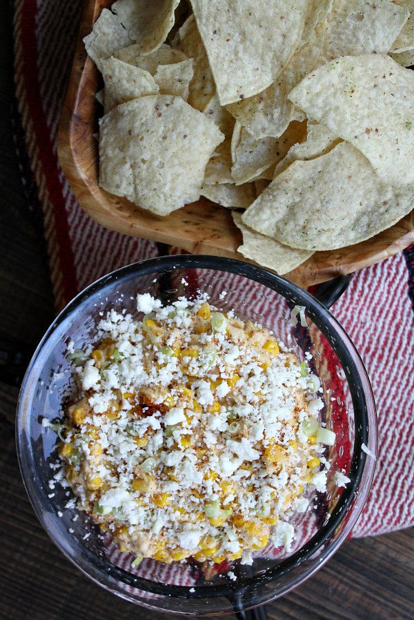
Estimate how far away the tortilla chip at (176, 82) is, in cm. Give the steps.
Edges: (186, 59), (186, 100)
Actual size ≈ 2.1 cm
Size in the image = 100 − 59 = 41 px
Focal length ≈ 990 px
Depth = focal length × actual size ÷ size in the image = 990 × 2.1 ÷ 41 = 50.7 cm
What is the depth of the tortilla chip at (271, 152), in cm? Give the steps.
Edges: (231, 138), (305, 138)
Actual size ≈ 3.9 cm
Size in the image = 305 − 231 = 74 px
Depth = focal length × actual size ÷ size in the image = 990 × 3.9 ÷ 74 = 52.2 cm
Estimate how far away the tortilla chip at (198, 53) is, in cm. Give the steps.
Edges: (188, 18), (204, 109)
Actual size ≈ 4.8 cm
Size in the image = √((204 − 188)² + (109 − 18)²) = 92 px
Depth = focal length × actual size ÷ size in the image = 990 × 4.8 ÷ 92 = 51.7 cm
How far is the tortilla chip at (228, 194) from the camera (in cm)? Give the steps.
Edges: (201, 195), (255, 193)
Actual size ≈ 2.9 cm
Size in the image = √((255 − 201)² + (195 − 193)²) = 54 px
Depth = focal length × actual size ÷ size in the image = 990 × 2.9 ÷ 54 = 53.2 cm
